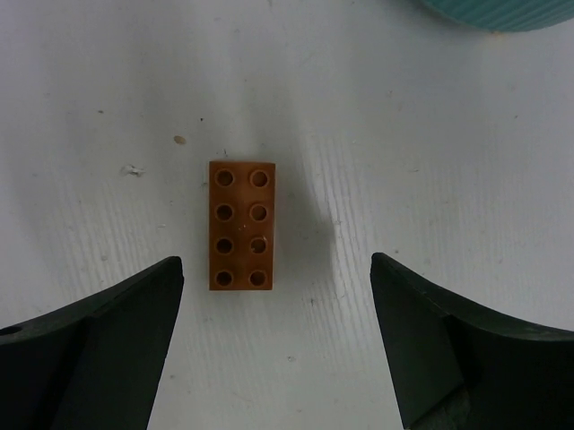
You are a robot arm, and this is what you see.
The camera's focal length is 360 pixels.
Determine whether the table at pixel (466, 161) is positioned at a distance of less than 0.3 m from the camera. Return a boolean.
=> True
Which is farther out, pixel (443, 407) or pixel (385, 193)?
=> Pixel (385, 193)
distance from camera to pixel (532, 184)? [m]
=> 0.197 m
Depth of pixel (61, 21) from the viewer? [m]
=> 0.157 m
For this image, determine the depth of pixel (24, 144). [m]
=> 0.163 m
